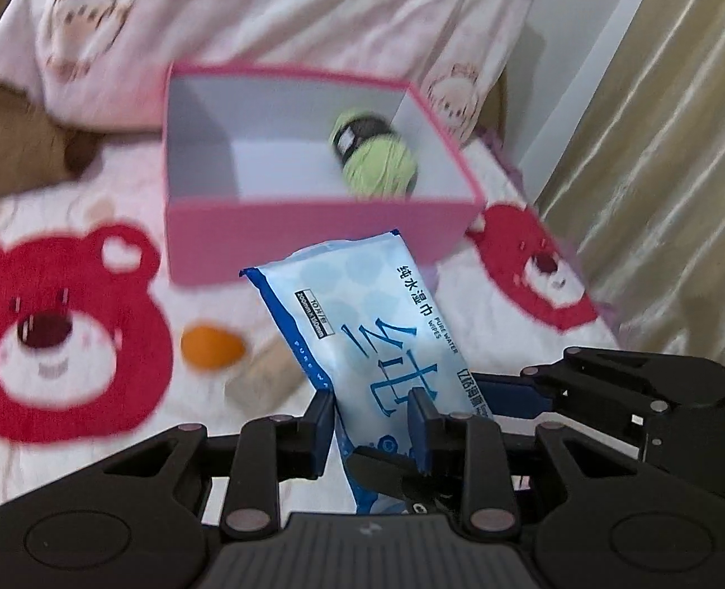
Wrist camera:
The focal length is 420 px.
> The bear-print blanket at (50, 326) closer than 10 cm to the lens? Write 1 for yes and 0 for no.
0
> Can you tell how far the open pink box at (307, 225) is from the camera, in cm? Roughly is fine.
The z-distance from the camera to the open pink box at (307, 225) is 32 cm.
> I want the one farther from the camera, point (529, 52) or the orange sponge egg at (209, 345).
Of point (529, 52) and the orange sponge egg at (209, 345), the one sitting further away is point (529, 52).
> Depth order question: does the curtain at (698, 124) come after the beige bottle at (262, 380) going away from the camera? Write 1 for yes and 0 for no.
1
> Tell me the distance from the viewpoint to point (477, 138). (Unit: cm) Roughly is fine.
Point (477, 138) lies at roughly 65 cm from the camera.
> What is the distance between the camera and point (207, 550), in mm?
From where the picture was taken, point (207, 550) is about 52 mm away.
